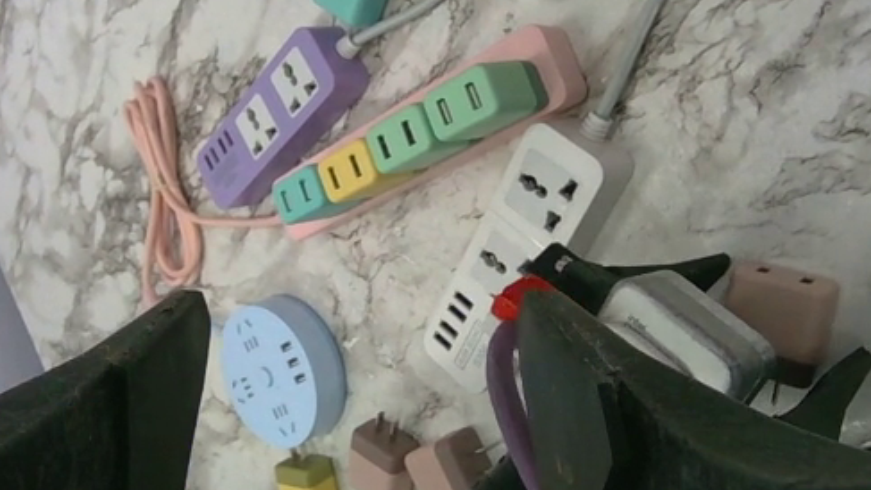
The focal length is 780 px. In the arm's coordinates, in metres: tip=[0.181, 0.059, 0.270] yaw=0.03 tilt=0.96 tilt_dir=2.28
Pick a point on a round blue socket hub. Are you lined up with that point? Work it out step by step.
Round blue socket hub: at (281, 358)
Going straight down, the gripper lands at: (774, 168)
Offset right in the picture ≈ -0.307 m
Offset up in the picture ≈ -0.157 m
Picture right, in the arm's axes = (cos(yaw), sin(yaw)) = (cos(0.03), sin(0.03)) = (1.000, 0.030)
Picture up, in the arm's axes = (-sin(yaw), cos(yaw)) = (-0.030, 1.000)
Move = offset right * picture right + offset up * picture up = -0.307 * (1.000, 0.030) + (-0.157) * (-0.030, 1.000) = (-0.302, -0.166) m
New position = tip + move = (0.181, 0.059) + (-0.302, -0.166) = (-0.121, -0.107) m
Distance to move = sqrt((-0.302)^2 + (-0.166)^2) = 0.345 m
Lined up (within 0.02 m)? 0.345 >= 0.02, so no
